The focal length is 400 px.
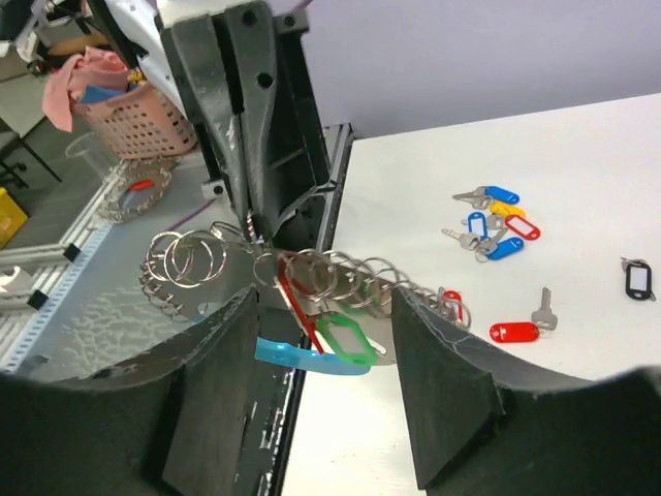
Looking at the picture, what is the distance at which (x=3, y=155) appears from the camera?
2.80m

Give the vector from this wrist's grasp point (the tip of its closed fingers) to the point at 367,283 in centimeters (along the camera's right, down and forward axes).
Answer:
(1.8, -0.1, 3.2)

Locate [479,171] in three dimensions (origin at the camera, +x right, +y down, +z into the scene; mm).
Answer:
(224, -117, 601)

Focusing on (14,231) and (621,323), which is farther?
(14,231)

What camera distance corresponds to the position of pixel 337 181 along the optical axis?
68.4 cm

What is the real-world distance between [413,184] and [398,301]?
1.700ft

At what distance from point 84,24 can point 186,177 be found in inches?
12.17

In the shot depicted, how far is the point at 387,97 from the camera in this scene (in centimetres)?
73.8

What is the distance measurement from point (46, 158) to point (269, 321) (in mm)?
3621

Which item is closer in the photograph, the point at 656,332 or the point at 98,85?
the point at 656,332

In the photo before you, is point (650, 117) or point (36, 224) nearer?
point (650, 117)

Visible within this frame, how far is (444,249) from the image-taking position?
52.7 centimetres

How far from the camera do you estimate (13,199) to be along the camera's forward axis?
8.723ft

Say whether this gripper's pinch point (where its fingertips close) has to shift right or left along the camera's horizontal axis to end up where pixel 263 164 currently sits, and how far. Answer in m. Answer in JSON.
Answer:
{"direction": "left", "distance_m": 0.028}

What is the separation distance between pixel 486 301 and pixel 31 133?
181.37 inches

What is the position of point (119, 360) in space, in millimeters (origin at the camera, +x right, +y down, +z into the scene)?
(-297, 156, 562)

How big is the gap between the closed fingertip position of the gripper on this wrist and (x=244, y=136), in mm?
86

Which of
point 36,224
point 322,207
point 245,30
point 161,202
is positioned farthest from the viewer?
point 36,224

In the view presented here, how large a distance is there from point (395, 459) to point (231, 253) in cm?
30.4

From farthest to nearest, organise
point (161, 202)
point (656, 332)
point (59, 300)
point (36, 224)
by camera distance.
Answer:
point (36, 224)
point (161, 202)
point (59, 300)
point (656, 332)

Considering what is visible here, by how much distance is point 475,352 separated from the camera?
86 millimetres

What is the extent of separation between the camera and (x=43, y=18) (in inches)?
26.13

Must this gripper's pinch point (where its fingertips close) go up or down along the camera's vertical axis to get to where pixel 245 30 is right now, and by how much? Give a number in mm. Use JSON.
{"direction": "up", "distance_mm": 124}

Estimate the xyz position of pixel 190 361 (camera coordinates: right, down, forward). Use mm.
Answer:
(-28, 22, 81)

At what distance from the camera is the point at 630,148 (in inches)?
21.41

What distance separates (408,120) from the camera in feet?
2.51

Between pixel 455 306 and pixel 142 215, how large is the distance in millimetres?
624
